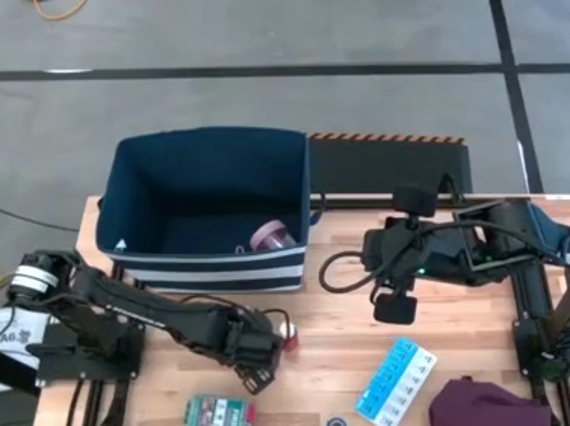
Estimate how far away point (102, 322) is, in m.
0.885
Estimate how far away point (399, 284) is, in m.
0.650
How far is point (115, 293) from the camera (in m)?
0.680
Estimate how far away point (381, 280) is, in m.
0.582
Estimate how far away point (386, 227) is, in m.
0.653
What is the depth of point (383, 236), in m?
0.589
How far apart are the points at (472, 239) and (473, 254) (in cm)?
1.7
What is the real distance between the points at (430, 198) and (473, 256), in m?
0.160
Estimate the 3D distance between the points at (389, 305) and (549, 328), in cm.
42.9
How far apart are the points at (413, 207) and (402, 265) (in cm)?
14.8
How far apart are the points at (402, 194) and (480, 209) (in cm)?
12.4
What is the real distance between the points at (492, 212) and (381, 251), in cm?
13.6
